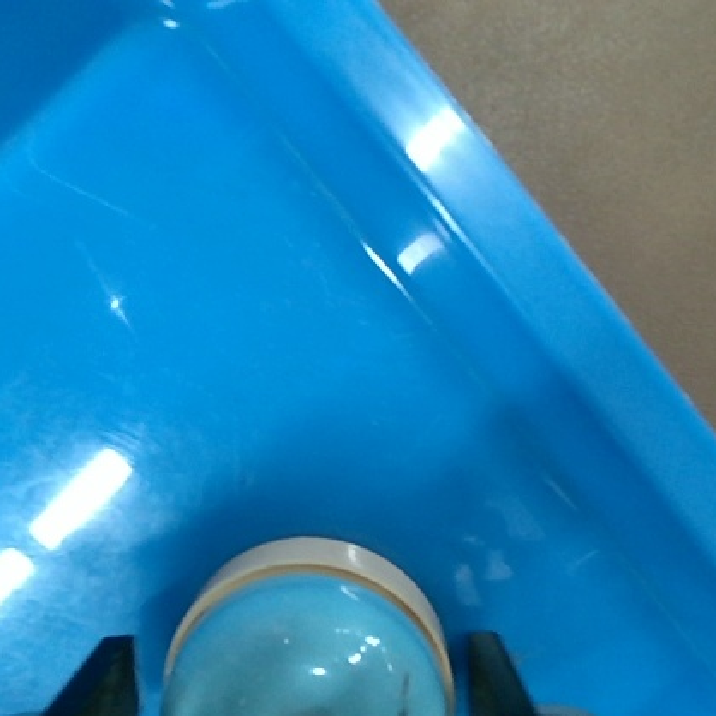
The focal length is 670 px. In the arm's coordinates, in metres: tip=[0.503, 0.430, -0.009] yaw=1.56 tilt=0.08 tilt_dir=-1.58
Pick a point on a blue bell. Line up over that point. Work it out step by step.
Blue bell: pixel (307, 684)
Going straight down, the gripper lands at: (301, 655)
Error right in the picture ≈ 0.007 m
Error up in the picture ≈ 0.015 m (measured parallel to the ground, though from here the point appears below the landing spot)
Picture right, in the arm's axes = (cos(yaw), sin(yaw)) = (cos(1.56), sin(1.56)) = (0.011, 1.000)
Picture up, in the arm's axes = (-sin(yaw), cos(yaw)) = (-1.000, 0.011)
Move = error right × picture right + error up × picture up = 0.007 × (0.011, 1.000) + 0.015 × (-1.000, 0.011) = (-0.015, 0.007) m
New position = tip + move = (0.503, 0.430) + (-0.015, 0.007) = (0.488, 0.437) m
Distance to move = √((-0.015)² + 0.007²) = 0.017 m
Lined up before the move (within 0.02 m)? 0.017 < 0.02, so yes
